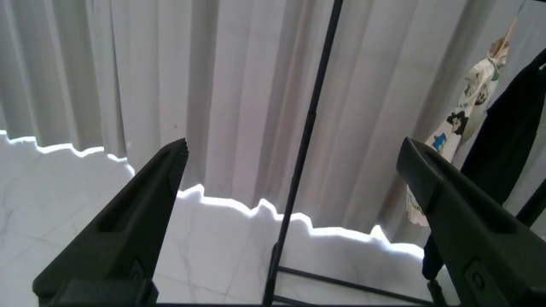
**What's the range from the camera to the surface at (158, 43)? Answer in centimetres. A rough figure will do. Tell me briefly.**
The distance from the camera to the surface at (158, 43) is 128 centimetres.

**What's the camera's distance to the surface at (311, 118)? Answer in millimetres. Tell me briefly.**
Measured from the camera, the surface at (311, 118) is 773 millimetres away.

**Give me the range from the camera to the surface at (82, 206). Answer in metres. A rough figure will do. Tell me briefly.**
The estimated depth of the surface at (82, 206) from the camera is 1.28 metres.

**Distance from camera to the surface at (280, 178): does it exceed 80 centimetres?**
yes

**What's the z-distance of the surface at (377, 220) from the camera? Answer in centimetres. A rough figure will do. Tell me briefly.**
Seen from the camera, the surface at (377, 220) lies at a depth of 143 centimetres.

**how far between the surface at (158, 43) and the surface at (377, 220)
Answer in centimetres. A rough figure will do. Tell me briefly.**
The estimated distance from the surface at (377, 220) to the surface at (158, 43) is 139 centimetres.

